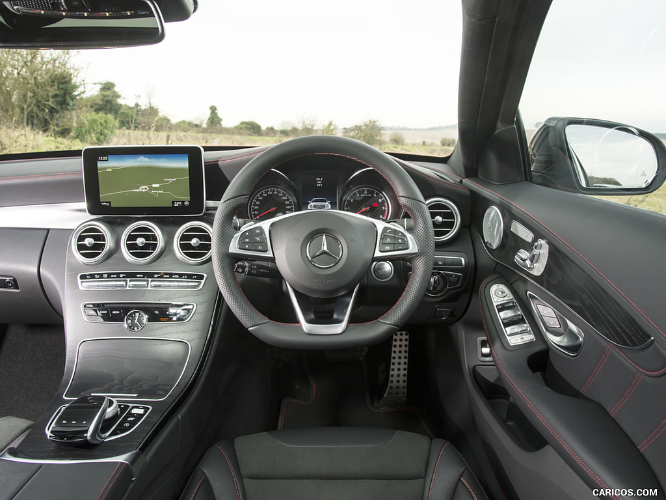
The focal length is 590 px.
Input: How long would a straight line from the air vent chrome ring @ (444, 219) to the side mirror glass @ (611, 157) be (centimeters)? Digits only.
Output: 35.3
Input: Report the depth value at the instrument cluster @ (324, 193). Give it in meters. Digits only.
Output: 1.228
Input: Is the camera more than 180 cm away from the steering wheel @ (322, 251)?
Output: nope
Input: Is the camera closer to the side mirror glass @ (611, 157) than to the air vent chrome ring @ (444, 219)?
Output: yep
